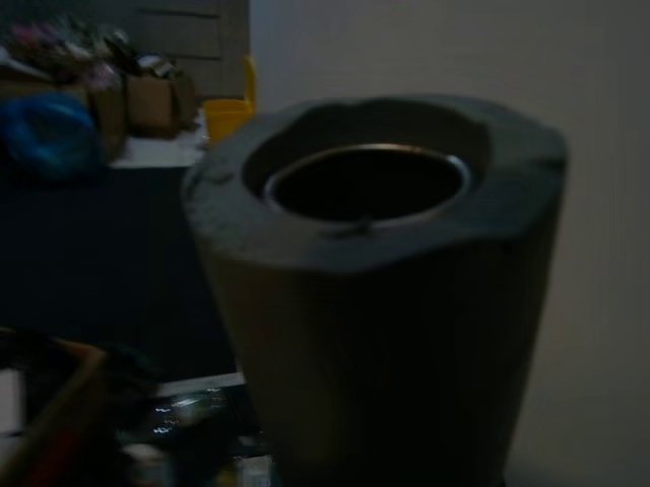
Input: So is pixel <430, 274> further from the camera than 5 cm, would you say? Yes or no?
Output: Yes.
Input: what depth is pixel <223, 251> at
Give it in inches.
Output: 3.1 in.
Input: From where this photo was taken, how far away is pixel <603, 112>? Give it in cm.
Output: 26.7 cm.
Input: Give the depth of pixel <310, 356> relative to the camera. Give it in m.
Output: 0.080 m.
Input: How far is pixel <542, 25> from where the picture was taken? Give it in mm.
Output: 306 mm.
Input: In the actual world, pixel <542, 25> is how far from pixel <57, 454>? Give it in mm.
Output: 812 mm.
